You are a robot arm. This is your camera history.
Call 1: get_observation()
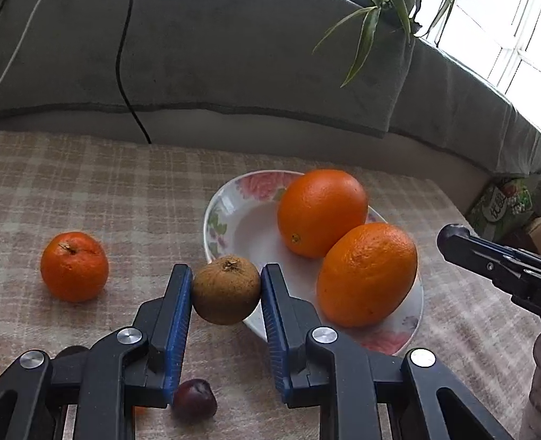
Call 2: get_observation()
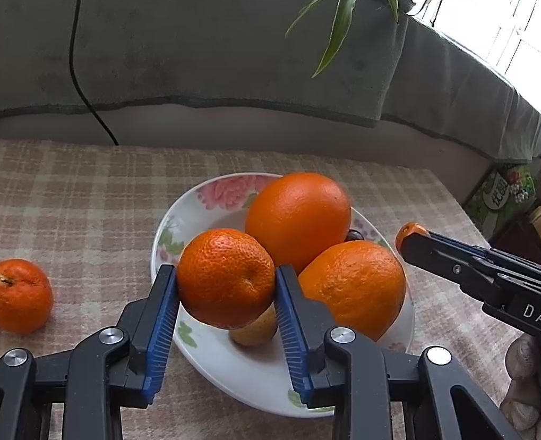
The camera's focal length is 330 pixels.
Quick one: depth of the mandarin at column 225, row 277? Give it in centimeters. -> 10.3cm
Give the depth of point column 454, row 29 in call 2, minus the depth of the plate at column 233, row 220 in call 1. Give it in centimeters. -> 99.6cm
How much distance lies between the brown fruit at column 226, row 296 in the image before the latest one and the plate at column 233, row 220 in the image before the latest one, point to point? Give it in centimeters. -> 12.9cm
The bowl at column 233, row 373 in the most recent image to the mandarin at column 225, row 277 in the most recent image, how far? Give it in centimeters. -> 7.3cm
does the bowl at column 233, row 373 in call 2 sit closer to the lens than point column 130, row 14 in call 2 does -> yes
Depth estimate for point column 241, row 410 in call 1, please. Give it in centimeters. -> 15.9cm
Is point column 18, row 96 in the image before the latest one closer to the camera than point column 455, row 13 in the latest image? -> yes
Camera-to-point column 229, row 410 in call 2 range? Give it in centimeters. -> 15.6cm
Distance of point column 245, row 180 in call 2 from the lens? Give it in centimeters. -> 24.3cm
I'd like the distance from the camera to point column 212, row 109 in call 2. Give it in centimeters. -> 32.0cm
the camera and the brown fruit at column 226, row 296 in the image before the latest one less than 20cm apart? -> yes
